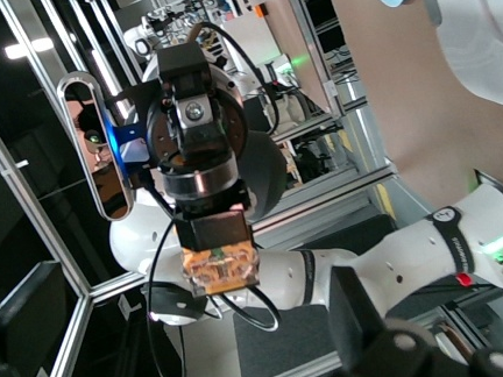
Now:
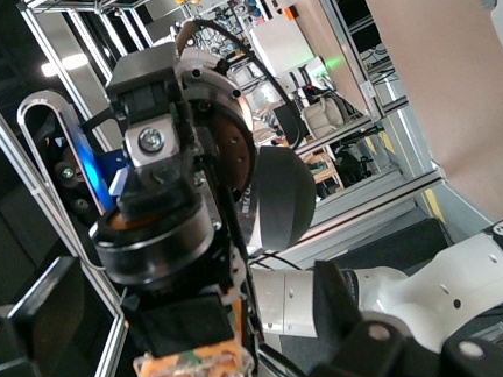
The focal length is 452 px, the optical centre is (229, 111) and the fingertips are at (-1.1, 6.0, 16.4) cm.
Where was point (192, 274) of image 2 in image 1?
[225, 197]
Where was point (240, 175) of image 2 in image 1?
[235, 148]
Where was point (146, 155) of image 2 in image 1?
[190, 121]
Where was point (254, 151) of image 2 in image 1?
[247, 131]
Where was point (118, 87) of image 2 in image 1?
[168, 73]
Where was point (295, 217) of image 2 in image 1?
[269, 191]
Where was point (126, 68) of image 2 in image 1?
[171, 58]
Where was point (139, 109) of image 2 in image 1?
[183, 90]
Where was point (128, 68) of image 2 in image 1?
[173, 59]
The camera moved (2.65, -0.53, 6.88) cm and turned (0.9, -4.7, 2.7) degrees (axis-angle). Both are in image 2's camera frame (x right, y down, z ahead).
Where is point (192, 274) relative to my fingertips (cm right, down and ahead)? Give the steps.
Match in image 1: (225, 197)
Lens distortion: small
With the camera's turn undone = (225, 197) rotated by (-0.9, 4.7, -2.7) degrees = (266, 204)
Disparity in x = 266 - 192 = 74 px
Pixels from centre = 266 - 229 = 37 px
Depth = (focal length * move right - pixels from centre * move ahead) / disparity = (452 * 2.65 - 37 * 6.88) / 74 = (1197.8 - 254.56) / 74 = 943.24 / 74 = 12.7 cm
Right of the camera = (x - centre x) * depth / focal length = (192 - 229) * 12.7 / 452 = -1.0 cm
Down from the camera = (y - centre y) * depth / focal length = (274 - 111) * 12.7 / 452 = 4.6 cm
From the fingertips = (right, down, depth) - fingertips = (-1.0, 4.6, 12.7) - (-1.1, 6.0, 16.4) = (0.1, -1.4, -3.7) cm
If I closed now, would that point be between the fingertips? maybe
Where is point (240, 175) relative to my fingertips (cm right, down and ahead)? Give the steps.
Match in image 1: (235, 148)
Lens distortion: small
With the camera's turn undone = (235, 148) rotated by (-0.9, 4.7, -2.7) degrees = (274, 154)
Disparity in x = 274 - 240 = 34 px
Pixels from centre = 274 - 229 = 45 px
Depth = (focal length * move right - pixels from centre * move ahead) / disparity = (452 * 2.65 - 45 * 6.88) / 34 = (1197.8 - 309.6) / 34 = 888.2 / 34 = 26.1 cm
Right of the camera = (x - centre x) * depth / focal length = (240 - 229) * 26.1 / 452 = 0.6 cm
Down from the camera = (y - centre y) * depth / focal length = (175 - 111) * 26.1 / 452 = 3.7 cm
From the fingertips = (right, down, depth) - fingertips = (0.6, 3.7, 26.1) - (-1.1, 6.0, 16.4) = (1.7, -2.3, 9.7) cm
If I closed now, would that point be between the fingertips? no
